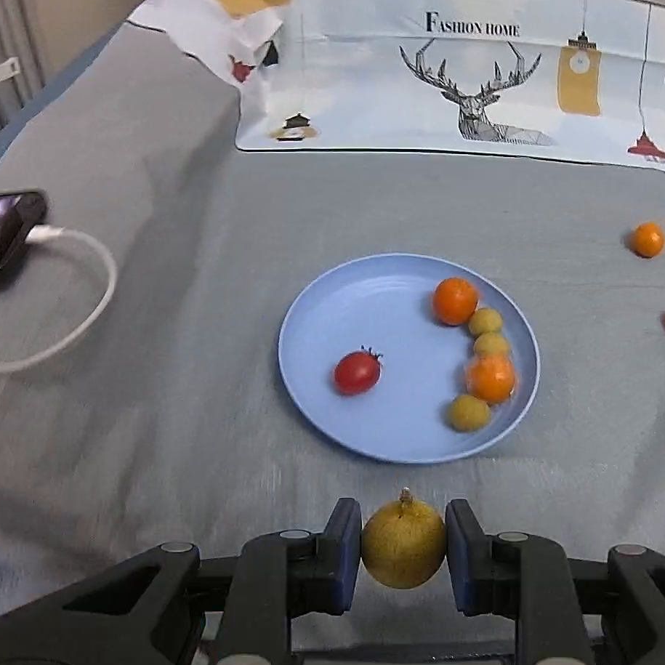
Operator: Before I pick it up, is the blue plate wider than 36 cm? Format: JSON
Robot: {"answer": false}
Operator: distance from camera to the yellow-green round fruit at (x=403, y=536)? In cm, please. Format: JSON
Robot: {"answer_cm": 12.6}
